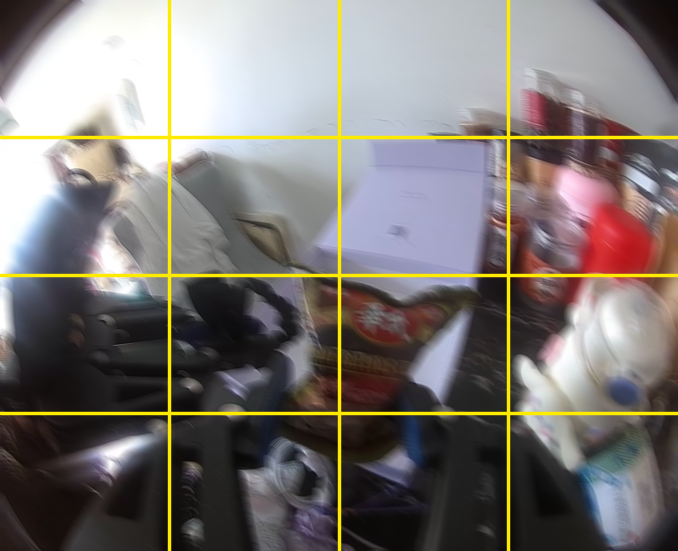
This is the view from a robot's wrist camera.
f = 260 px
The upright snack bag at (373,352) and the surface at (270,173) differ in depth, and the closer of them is the upright snack bag at (373,352).
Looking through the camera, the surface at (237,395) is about 28 centimetres away.
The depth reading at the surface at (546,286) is 25 centimetres.
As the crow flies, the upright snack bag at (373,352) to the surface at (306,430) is 4 centimetres.
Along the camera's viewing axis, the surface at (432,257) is 30 centimetres out.
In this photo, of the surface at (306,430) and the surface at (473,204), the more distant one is the surface at (473,204).
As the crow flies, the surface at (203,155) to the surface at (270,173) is 41 centimetres.
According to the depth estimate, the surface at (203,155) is 90 centimetres from the camera.
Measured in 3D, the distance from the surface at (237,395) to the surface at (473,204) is 41 centimetres.
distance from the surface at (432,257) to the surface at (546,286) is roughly 16 centimetres
